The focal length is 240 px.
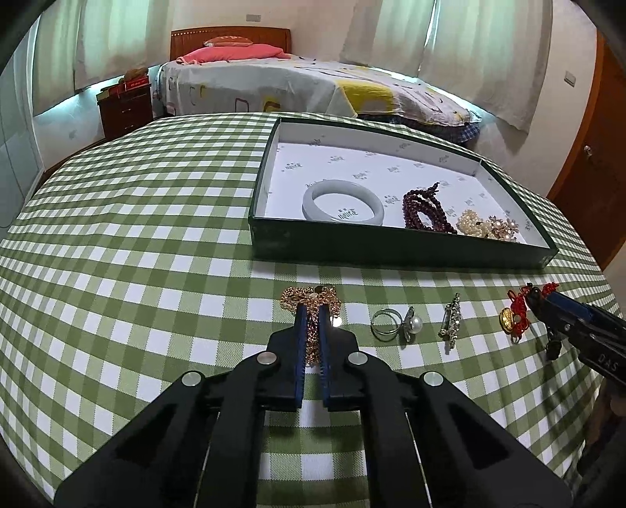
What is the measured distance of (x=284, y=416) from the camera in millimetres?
94

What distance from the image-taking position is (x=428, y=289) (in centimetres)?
15.8

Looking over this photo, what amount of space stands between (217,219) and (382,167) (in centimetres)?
20.4

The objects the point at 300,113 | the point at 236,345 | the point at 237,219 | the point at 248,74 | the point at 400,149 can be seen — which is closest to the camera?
the point at 236,345

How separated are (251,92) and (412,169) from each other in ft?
2.06

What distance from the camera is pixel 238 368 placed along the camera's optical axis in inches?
2.72

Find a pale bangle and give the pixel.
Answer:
[342, 201]

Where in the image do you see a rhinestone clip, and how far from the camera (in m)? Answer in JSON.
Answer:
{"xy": [452, 321], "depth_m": 0.133}

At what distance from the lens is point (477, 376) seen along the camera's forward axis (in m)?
0.11

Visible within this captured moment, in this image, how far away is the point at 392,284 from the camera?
158 millimetres

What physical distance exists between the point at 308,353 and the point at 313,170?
191 millimetres

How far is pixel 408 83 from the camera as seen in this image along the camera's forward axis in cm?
121.6

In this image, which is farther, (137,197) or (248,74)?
(248,74)

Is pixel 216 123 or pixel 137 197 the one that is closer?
pixel 137 197

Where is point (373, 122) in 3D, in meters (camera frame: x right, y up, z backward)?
(0.137, 0.293, -0.478)

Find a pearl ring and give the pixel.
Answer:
[395,324]

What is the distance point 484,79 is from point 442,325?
5.789 feet

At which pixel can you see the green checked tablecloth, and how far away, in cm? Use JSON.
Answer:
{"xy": [137, 274], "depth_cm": 13.5}

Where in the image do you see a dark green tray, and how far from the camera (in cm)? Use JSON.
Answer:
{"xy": [391, 244], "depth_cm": 15.0}

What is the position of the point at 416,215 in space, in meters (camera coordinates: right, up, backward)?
(0.094, 0.033, -0.202)

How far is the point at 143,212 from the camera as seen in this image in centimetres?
17.7

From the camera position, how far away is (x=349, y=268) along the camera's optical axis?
0.16m
